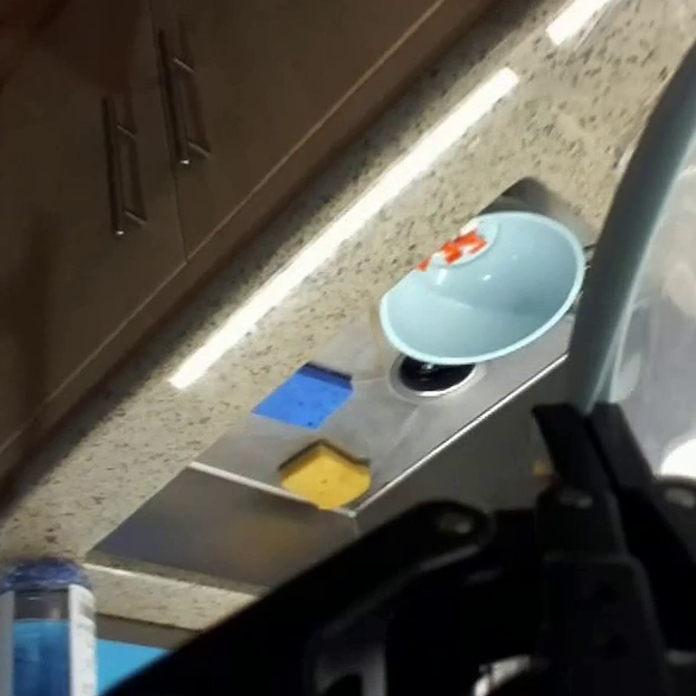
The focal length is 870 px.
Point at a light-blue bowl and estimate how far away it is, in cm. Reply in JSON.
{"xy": [494, 293], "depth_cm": 82.8}
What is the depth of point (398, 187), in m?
0.543
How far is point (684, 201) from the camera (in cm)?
17.6
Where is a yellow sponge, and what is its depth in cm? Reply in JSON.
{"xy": [324, 476], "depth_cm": 102.1}
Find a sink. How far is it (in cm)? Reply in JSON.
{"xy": [244, 536], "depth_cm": 95.8}
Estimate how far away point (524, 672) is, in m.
0.099
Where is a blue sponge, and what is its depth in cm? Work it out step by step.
Position in the image: (307, 396)
Edge pixels: (281, 423), (337, 370)
Size in pixels = sqrt((337 - 281)^2 + (423 - 370)^2) = 77 px
Actual size ≈ 8.6 cm
Distance from the camera = focal length * actual size / size in pixels = 870 * 8.6 / 77 = 97.2 cm
